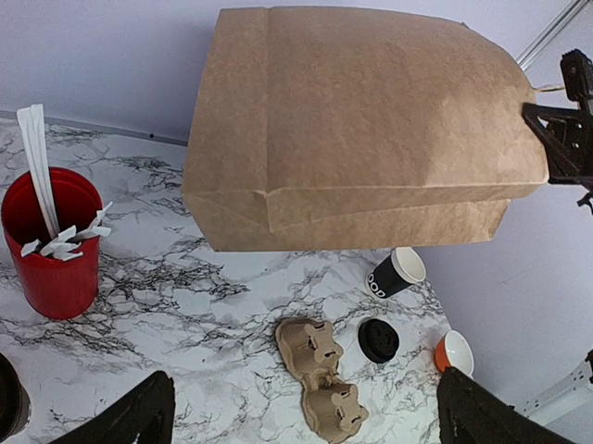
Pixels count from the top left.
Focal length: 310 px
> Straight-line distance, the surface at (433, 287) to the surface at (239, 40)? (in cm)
85.7 cm
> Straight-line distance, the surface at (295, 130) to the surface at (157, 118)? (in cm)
48.0 cm
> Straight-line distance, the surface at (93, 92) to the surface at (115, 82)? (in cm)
4.9 cm
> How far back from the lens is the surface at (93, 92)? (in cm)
45.8 cm
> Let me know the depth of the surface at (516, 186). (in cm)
22.0 cm
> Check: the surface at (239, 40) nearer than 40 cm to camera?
yes
